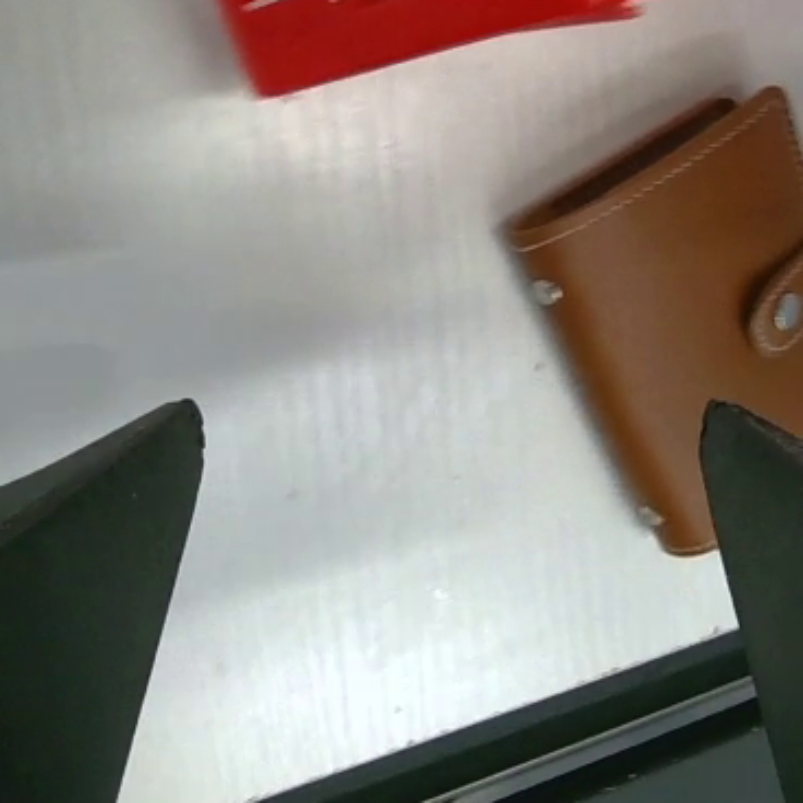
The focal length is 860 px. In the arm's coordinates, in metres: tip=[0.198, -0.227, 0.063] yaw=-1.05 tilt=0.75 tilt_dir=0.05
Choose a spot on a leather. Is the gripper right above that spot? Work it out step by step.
Leather: at (694, 243)
Going straight down, the gripper lands at: (362, 347)
Offset right in the picture ~ 0.078 m
Offset up in the picture ~ 0.022 m
Picture right, in the arm's axes = (cos(yaw), sin(yaw)) = (cos(-1.05), sin(-1.05)) = (0.498, -0.867)
Picture up, in the arm's axes = (-sin(yaw), cos(yaw)) = (0.867, 0.498)
Move = offset right * picture right + offset up * picture up = 0.078 * (0.498, -0.867) + 0.022 * (0.867, 0.498) = (0.058, -0.057) m
Target = tip + move = (0.198, -0.227) + (0.058, -0.057) = (0.256, -0.284) m
Length of the move = sqrt(0.058**2 + (-0.057)**2) = 0.081 m
Lined up (within 0.02 m)? 0.081 >= 0.02, so no
